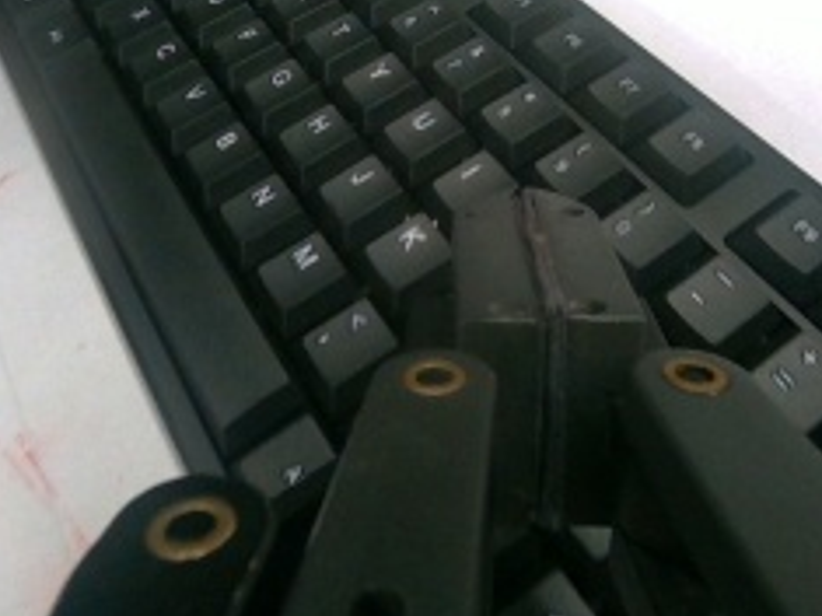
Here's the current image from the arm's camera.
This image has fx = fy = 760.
Moving the space bar away from the photo's centre by pushing: which side is the pusher on, right or left? Answer: right
To slide the space bar to the horizontal centre of the photo, which way should it move, left or right? Answer: right
